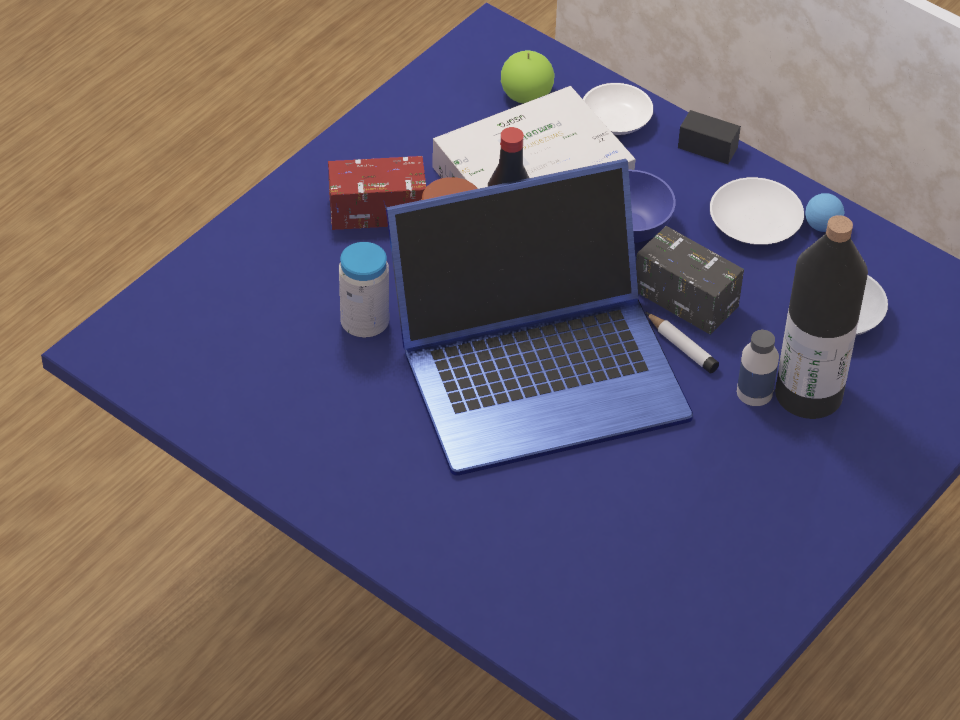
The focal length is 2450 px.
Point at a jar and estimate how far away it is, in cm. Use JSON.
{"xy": [364, 289], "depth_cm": 314.7}
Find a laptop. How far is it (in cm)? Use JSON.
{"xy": [529, 318], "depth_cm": 322.9}
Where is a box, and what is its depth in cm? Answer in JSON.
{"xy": [709, 137], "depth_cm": 343.3}
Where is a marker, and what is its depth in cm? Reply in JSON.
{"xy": [685, 344], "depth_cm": 320.3}
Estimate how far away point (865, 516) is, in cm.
304.2
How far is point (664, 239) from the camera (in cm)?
325.1
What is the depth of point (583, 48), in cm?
391.0
